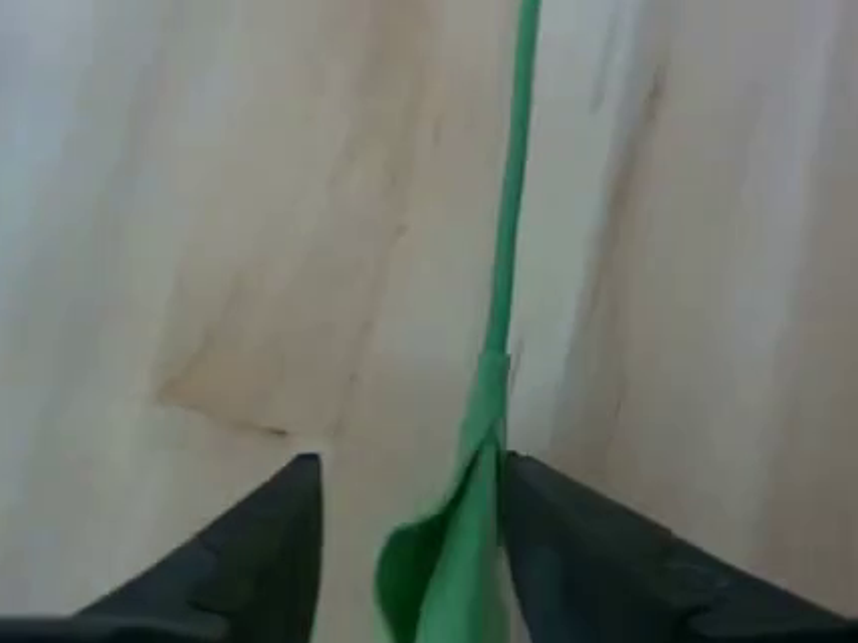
To line up with the green stem near (515, 181), the gripper must shift right.
Seen from the wrist camera, the green stem near (515, 181) sits off the gripper axis vertically, at 44 millimetres up.
The distance from the camera to the green stem near (515, 181) comes out to 151 millimetres.
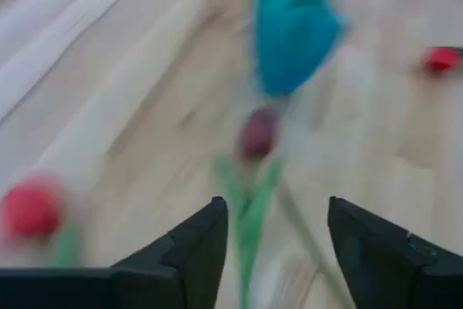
The distance from the camera to the maroon tulip near (259, 132) comes out to 255 millimetres.
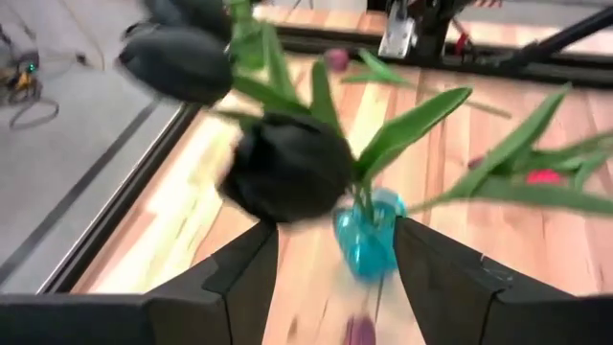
The distance from the camera to the black tulips near (283, 172) comes out to 105 millimetres.
